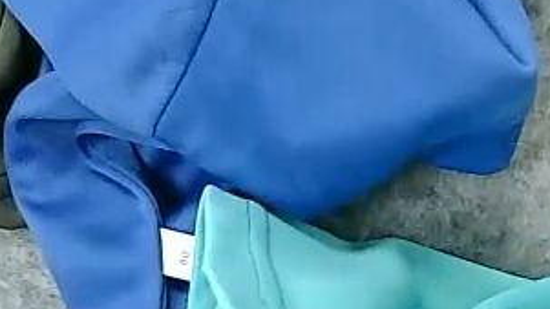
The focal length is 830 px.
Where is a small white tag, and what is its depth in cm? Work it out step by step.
Location: (178, 247)
Opposite edges: (177, 231), (177, 278)
Span in the image = 278 - 231 = 47 px
True span ≈ 1.4 cm
Depth = focal length · true span / span in the image = 830 · 1.4 / 47 = 24.7 cm
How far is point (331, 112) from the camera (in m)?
0.216
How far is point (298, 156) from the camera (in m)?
0.224
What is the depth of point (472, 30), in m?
0.200
